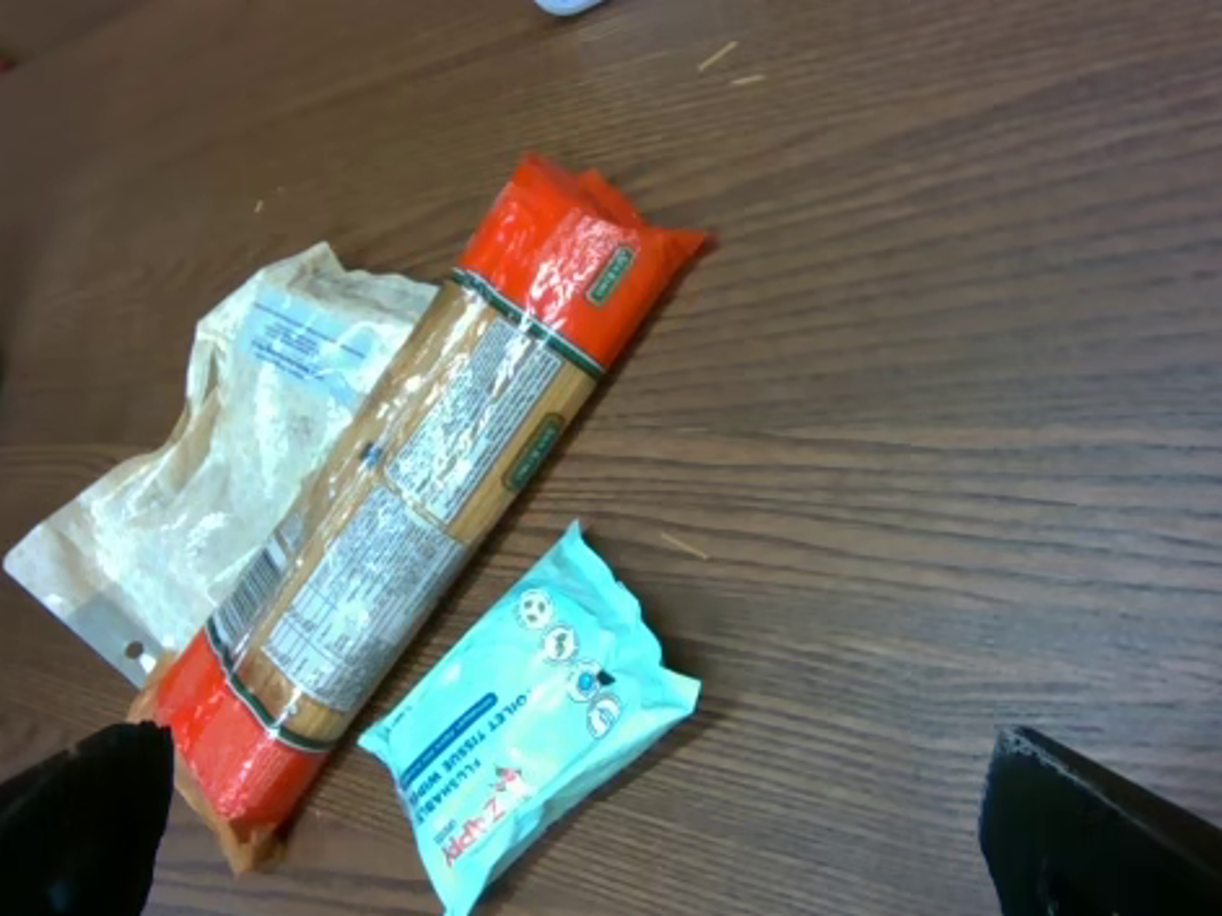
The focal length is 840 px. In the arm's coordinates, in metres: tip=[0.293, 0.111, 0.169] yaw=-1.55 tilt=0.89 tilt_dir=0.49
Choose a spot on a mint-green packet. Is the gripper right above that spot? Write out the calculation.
Mint-green packet: at (546, 699)
Where the gripper would land: (875, 763)
Offset right in the picture: about -0.098 m
Offset up in the picture: about 0.019 m
Picture right, in the arm's axes = (cos(yaw), sin(yaw)) = (cos(-1.55), sin(-1.55)) = (0.021, -1.000)
Picture up, in the arm's axes = (-sin(yaw), cos(yaw)) = (1.000, 0.021)
Move = offset right * picture right + offset up * picture up = -0.098 * (0.021, -1.000) + 0.019 * (1.000, 0.021) = (0.017, 0.098) m
New position = tip + move = (0.293, 0.111) + (0.017, 0.098) = (0.310, 0.209) m
Length of the move = sqrt(0.017^2 + 0.098^2) = 0.099 m
Lined up (within 0.02 m)? 0.099 >= 0.02, so no
